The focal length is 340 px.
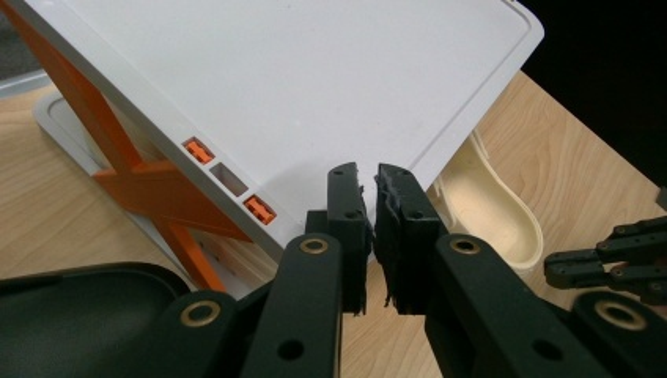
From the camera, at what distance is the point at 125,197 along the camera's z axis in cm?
21.0

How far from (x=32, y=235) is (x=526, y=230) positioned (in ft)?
1.213

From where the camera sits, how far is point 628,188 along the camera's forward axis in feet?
1.539

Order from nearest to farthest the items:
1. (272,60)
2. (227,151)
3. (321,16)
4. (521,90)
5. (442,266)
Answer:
(442,266) < (227,151) < (272,60) < (321,16) < (521,90)

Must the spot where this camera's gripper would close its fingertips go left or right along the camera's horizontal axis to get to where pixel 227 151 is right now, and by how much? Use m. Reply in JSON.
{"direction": "left", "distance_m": 0.044}

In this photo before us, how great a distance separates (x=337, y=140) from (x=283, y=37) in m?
0.053

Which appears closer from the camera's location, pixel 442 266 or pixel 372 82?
pixel 442 266

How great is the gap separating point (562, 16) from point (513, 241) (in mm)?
583

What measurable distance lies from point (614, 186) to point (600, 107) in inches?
11.35

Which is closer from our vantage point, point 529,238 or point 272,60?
point 272,60

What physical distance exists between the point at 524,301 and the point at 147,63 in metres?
0.127

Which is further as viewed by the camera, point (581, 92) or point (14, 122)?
point (581, 92)

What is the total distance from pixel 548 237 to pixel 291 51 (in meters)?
0.365

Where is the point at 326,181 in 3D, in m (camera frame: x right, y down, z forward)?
(-0.002, -0.002, 0.114)

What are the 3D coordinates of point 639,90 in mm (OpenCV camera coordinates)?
(548, -177, 608)

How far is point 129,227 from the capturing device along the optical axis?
250mm

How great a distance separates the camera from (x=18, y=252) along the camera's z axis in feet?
0.730

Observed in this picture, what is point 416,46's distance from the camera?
0.169m

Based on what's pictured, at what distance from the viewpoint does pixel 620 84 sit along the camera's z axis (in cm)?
62.3

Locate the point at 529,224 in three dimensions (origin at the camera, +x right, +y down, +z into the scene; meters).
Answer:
(0.165, 0.030, 0.286)

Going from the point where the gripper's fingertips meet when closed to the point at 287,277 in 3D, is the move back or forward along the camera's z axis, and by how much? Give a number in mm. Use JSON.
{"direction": "back", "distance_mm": 49}

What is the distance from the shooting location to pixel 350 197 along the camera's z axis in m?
0.086

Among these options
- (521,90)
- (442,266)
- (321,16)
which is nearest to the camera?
(442,266)

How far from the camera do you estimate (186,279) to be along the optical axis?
0.244m

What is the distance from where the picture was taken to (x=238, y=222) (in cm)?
10.7

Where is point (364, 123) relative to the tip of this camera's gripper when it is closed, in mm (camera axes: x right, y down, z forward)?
(2, -27, 22)

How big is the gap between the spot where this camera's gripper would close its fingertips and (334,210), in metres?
0.032
